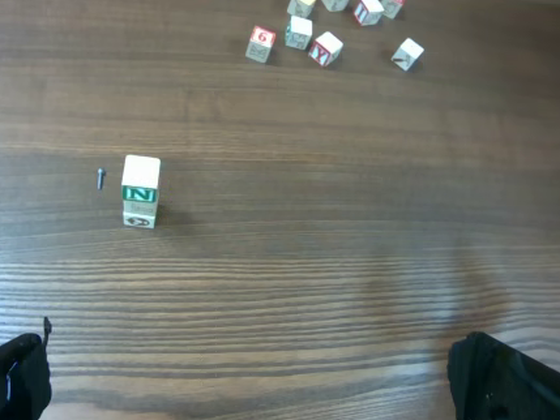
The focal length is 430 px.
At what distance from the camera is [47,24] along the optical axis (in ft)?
1.648

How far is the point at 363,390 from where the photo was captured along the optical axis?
0.434 meters

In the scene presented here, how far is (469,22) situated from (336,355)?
642 millimetres

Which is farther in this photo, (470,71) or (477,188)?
(470,71)

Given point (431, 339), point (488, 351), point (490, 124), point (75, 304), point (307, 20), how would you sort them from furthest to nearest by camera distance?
point (490, 124), point (307, 20), point (431, 339), point (75, 304), point (488, 351)

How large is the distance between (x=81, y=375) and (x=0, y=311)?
0.303 feet

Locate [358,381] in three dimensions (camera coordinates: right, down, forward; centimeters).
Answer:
(7.9, 17.4, 43.6)

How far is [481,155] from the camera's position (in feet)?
2.053

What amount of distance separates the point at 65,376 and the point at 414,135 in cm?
51.3

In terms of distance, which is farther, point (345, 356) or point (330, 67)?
point (330, 67)

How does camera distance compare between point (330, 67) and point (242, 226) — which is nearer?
point (242, 226)

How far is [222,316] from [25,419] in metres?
0.343

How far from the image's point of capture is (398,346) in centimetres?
46.5

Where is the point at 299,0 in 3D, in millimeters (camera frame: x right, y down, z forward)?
(28, -306, 615)

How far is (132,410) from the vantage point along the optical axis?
364mm

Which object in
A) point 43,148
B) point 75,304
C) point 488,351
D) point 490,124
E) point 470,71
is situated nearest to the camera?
point 488,351

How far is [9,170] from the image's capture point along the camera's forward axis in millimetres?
415

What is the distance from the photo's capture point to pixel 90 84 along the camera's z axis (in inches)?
19.10

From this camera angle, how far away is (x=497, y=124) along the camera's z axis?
0.666 meters

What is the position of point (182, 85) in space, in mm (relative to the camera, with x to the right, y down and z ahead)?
(-123, -156, 523)

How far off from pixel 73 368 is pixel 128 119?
272 millimetres

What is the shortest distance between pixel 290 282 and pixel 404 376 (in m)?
0.154

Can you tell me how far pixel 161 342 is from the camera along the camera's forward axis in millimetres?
393
